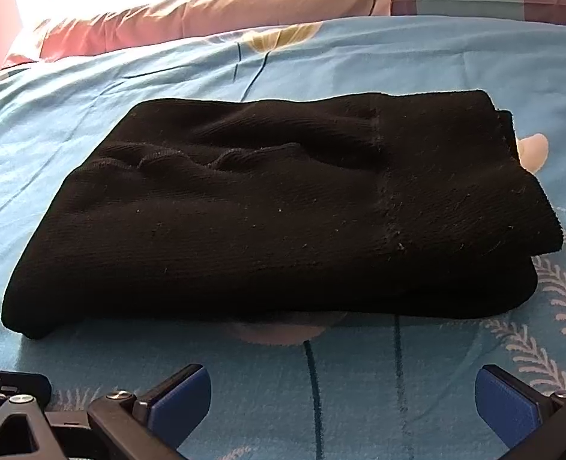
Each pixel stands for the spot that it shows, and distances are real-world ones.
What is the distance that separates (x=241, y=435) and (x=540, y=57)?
46.3cm

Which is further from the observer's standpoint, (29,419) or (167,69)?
(167,69)

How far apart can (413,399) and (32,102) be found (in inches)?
24.89

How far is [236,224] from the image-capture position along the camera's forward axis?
0.642ft

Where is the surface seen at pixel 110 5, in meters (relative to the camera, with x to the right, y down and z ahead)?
(-0.509, -0.641, 1.106)

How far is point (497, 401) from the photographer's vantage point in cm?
10.4

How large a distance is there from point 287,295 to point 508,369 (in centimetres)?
9.6

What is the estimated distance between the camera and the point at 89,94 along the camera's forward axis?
0.550 m

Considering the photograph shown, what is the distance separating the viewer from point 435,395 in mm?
160

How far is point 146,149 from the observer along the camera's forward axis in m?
0.256

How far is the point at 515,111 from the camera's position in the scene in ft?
1.064

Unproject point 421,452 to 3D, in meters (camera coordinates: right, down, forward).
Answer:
(0.049, 0.081, 0.144)

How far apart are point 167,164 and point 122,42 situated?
0.983 m

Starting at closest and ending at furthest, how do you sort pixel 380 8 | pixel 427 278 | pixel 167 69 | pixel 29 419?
pixel 29 419 → pixel 427 278 → pixel 167 69 → pixel 380 8

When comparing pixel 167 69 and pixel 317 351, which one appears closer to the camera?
pixel 317 351

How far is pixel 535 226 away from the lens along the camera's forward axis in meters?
0.151

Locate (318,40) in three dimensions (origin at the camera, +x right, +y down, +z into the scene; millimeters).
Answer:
(38, -230, 512)

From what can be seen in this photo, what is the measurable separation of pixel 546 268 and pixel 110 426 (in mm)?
204

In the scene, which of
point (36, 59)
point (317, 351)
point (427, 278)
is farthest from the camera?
point (36, 59)

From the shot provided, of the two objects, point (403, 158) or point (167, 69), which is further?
point (167, 69)

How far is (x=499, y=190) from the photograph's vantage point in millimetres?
166

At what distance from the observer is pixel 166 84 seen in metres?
0.520

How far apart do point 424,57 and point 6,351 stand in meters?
0.451
